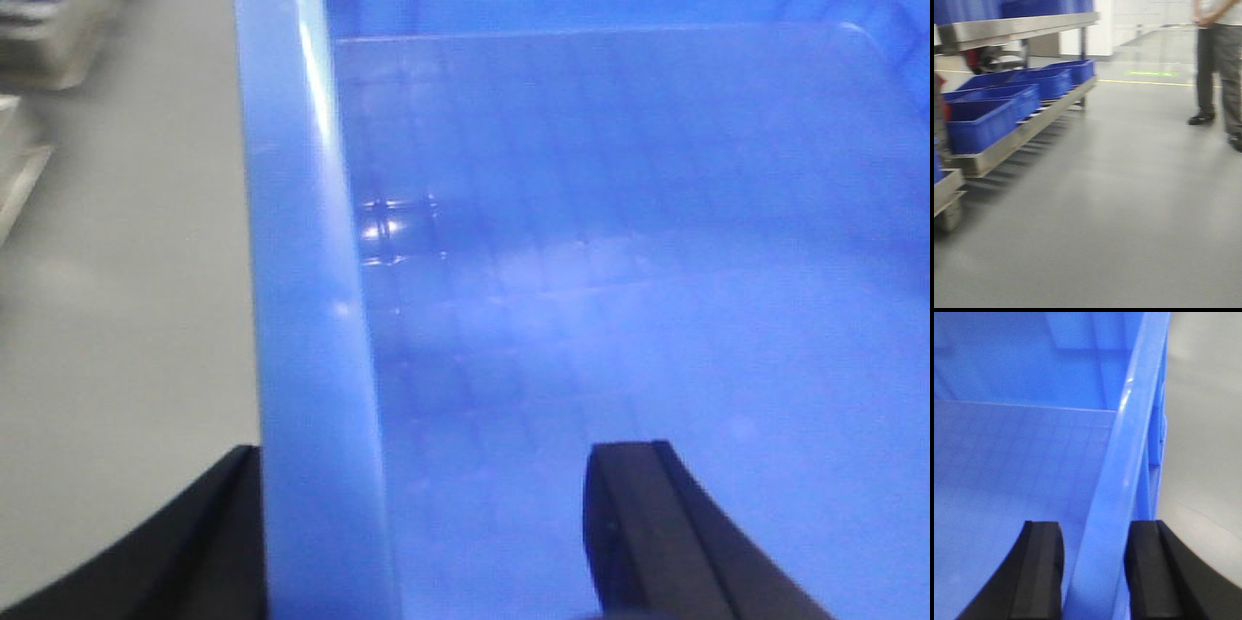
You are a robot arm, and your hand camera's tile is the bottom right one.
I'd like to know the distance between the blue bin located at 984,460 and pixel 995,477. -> ~2.8 centimeters.
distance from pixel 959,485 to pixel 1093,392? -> ~16.8 centimeters.
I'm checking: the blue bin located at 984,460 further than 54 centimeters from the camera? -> Nope.
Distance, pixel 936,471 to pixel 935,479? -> ~1.2 centimeters.
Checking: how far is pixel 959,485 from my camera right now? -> ~33.2 centimeters.
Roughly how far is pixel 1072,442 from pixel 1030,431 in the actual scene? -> ~4.7 centimeters.
